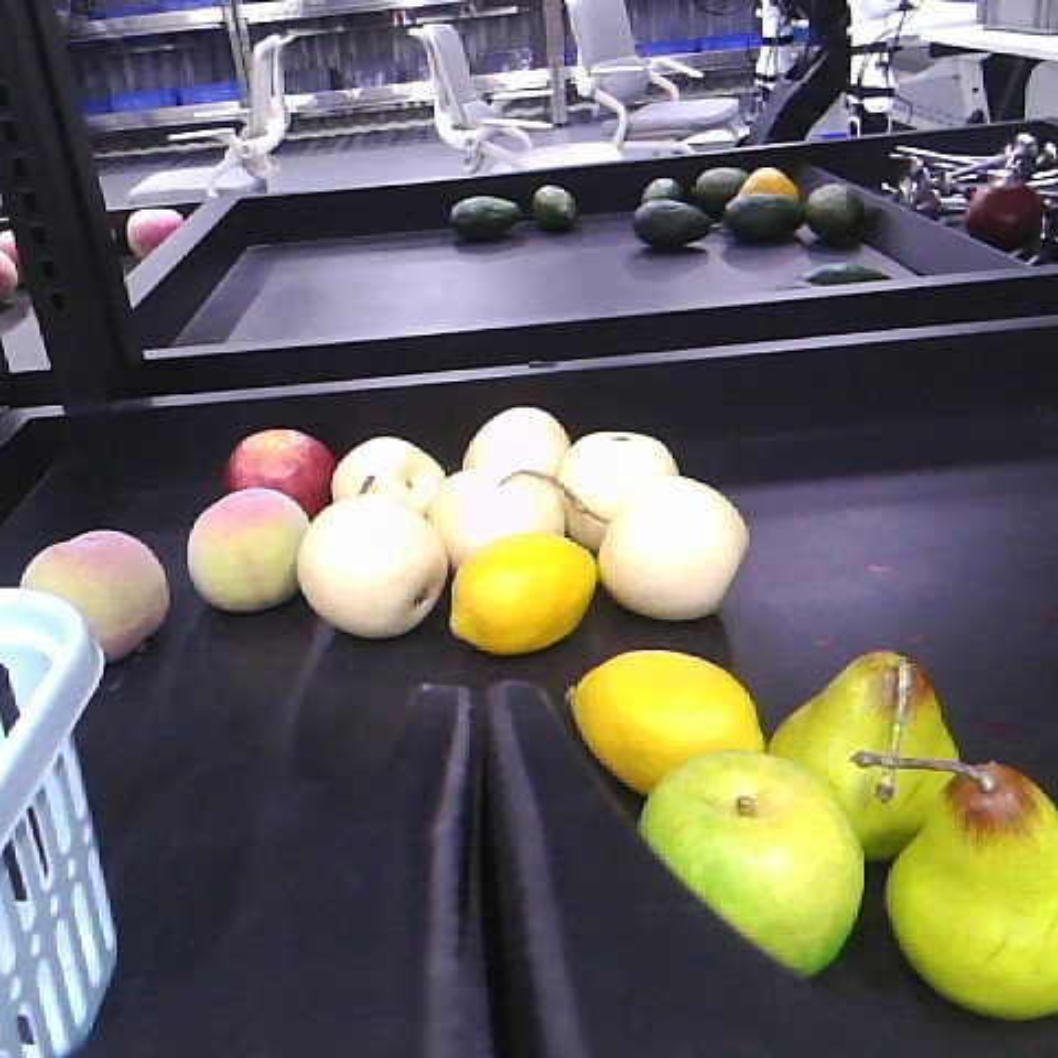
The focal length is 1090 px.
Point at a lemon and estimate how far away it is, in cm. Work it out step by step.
Pixel: (523, 589)
Endpoints: (452, 592), (591, 592)
Size in pixels = 591 - 452 = 139 px
Real size ≈ 7.8 cm
Distance from the camera = focal length × real size / size in pixels = 1090 × 7.8 / 139 = 61.2 cm
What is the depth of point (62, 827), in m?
0.373
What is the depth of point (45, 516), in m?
0.798
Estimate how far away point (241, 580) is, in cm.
66.1
